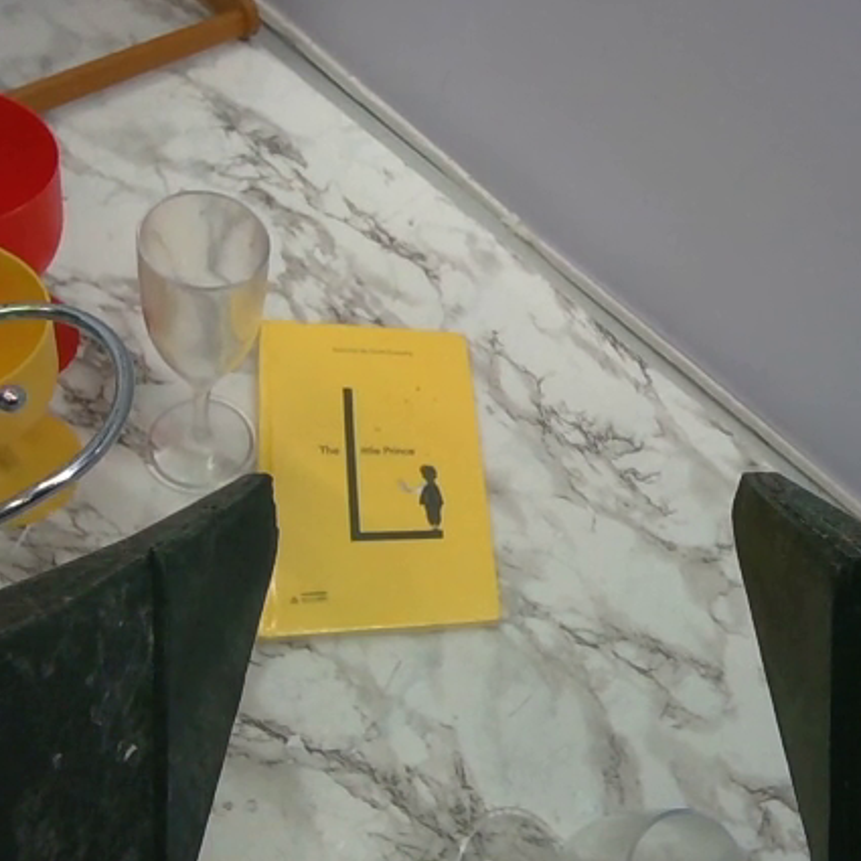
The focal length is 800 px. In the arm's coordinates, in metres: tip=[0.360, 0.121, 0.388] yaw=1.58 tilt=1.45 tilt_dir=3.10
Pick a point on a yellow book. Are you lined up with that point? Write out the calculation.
Yellow book: at (369, 440)
Where the gripper would land if lowered vertically: (287, 754)
Offset right in the image ≈ 0.024 m
Offset up in the image ≈ 0.193 m
Image right, in the arm's axes = (cos(yaw), sin(yaw)) = (cos(1.58), sin(1.58)) = (-0.009, 1.000)
Image up, in the arm's axes = (-sin(yaw), cos(yaw)) = (-1.000, -0.009)
Move = offset right * image right + offset up * image up = 0.024 * (-0.009, 1.000) + 0.193 * (-1.000, -0.009) = (-0.193, 0.022) m
Goal = tip + move = (0.360, 0.121) + (-0.193, 0.022) = (0.167, 0.143) m
Distance to move = sqrt((-0.193)^2 + 0.022^2) = 0.194 m
Lined up (within 0.02 m)? 0.194 >= 0.02, so no
